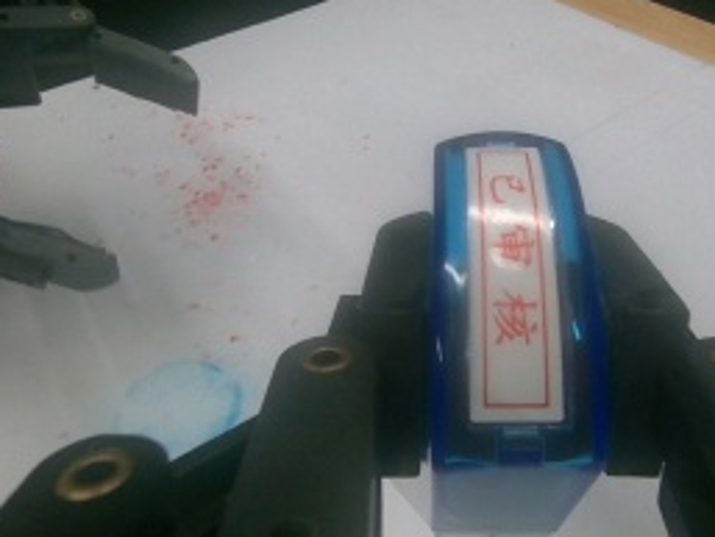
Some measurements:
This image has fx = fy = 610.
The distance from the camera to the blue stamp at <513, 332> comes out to 78 millimeters.
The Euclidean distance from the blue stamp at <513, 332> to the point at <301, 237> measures 237 millimeters.
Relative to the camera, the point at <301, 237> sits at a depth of 309 millimeters.
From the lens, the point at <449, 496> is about 85 millimeters away.
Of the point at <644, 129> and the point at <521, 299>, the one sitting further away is the point at <644, 129>.
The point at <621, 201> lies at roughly 297 millimeters from the camera.
